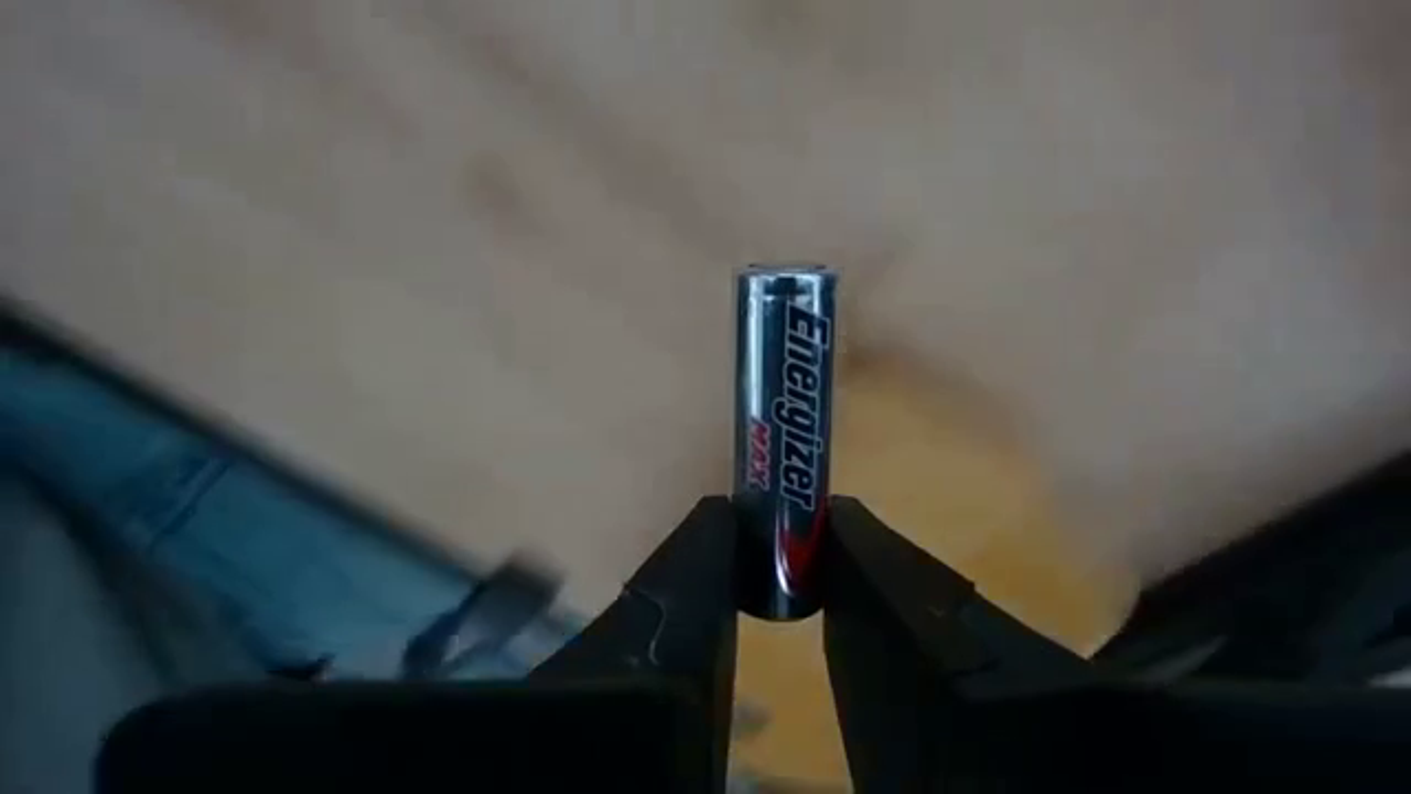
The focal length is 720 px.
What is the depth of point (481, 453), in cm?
28.3
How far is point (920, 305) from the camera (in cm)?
21.6
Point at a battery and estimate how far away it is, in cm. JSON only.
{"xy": [785, 309], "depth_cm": 8.6}
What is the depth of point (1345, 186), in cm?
17.8
